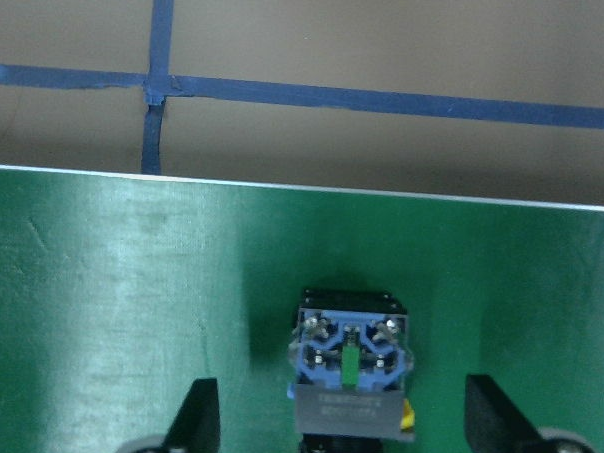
**Estimate the true distance between pixel x=182, y=218 and pixel x=560, y=388. A rough figure will do. Tell me briefly.**
Going straight from pixel x=182, y=218 to pixel x=560, y=388 covers 15 cm.

**Now determine: pixel x=79, y=153 or pixel x=182, y=218, which is farther from the camera? Answer in a sentence.**
Checking pixel x=79, y=153 against pixel x=182, y=218, the farther from the camera turns out to be pixel x=79, y=153.

**Work out how far pixel x=239, y=401 is from pixel x=239, y=9. A rough figure will do. Tell me briefly.**
Pixel x=239, y=401 and pixel x=239, y=9 sit about 18 cm from each other.

**Could you check if pixel x=479, y=70 is closer to the camera than 14 cm? Answer yes or no.**
No.

**Straight-line distance, pixel x=79, y=153 to pixel x=479, y=70? A rough figure will do. Tell me briefly.**
Pixel x=79, y=153 and pixel x=479, y=70 are 20 cm apart.

**Say the depth of pixel x=560, y=388. A rough figure will do. Tell me briefly.**
The depth of pixel x=560, y=388 is 17 cm.

**Estimate the distance between the camera and pixel x=239, y=401. A rough figure will do. Tell me briefly.**
The camera is separated from pixel x=239, y=401 by 17 cm.

